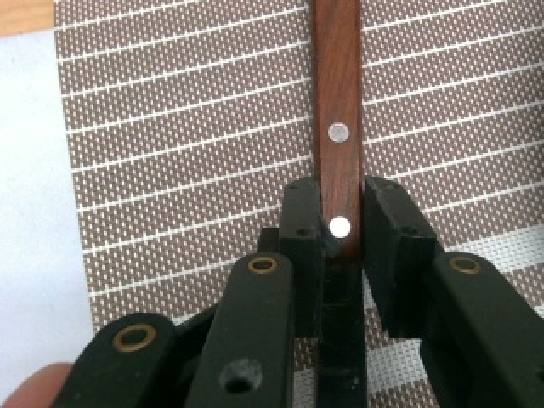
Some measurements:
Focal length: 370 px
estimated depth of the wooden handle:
95 millimetres
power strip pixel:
no power strip in view
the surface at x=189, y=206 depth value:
116 millimetres
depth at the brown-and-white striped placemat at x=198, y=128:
120 millimetres
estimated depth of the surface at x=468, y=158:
110 millimetres
